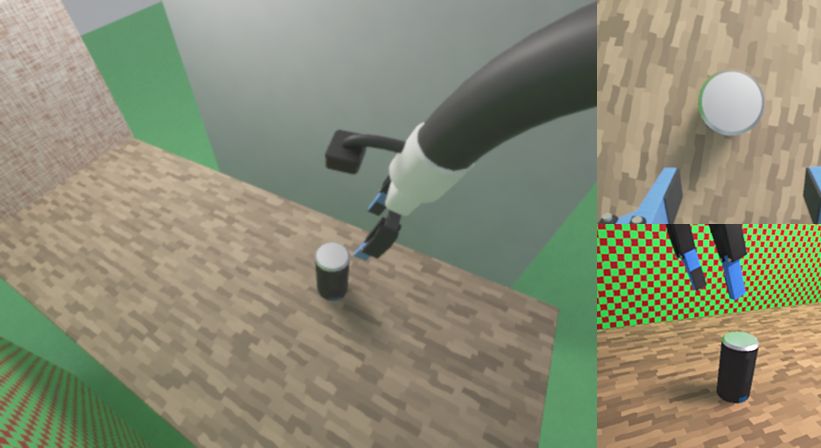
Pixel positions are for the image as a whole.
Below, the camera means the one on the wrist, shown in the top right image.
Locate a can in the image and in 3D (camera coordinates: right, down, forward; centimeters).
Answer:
[730, 102], at (2.1, -0.9, 24.9)

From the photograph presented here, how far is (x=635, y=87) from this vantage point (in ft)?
1.22

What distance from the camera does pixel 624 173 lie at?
364 mm

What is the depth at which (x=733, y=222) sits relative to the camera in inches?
14.21

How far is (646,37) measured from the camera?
37.7cm

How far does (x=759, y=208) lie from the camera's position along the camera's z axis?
1.190ft

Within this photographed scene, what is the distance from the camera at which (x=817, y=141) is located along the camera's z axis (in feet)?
1.21

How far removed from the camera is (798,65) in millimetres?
377
